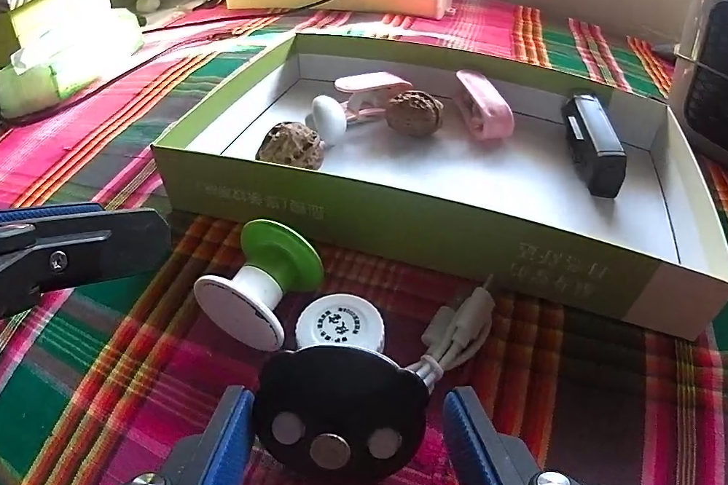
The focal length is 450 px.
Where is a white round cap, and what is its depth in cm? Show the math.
Location: (341, 326)
Opposite edges: (298, 320), (383, 324)
Size in the image = √((383 - 298)² + (324 - 320)²) = 85 px
True size ≈ 2.6 cm
Distance from the camera = focal length × true size / size in the image = 450 × 2.6 / 85 = 13.8 cm
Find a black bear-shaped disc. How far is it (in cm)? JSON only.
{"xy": [337, 421], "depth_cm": 11.2}
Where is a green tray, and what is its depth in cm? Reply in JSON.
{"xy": [420, 225], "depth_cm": 15.4}
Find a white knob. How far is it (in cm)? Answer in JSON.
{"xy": [330, 116], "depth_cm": 20.9}
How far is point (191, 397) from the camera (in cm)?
14.0
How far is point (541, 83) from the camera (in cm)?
22.7
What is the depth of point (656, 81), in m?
0.318
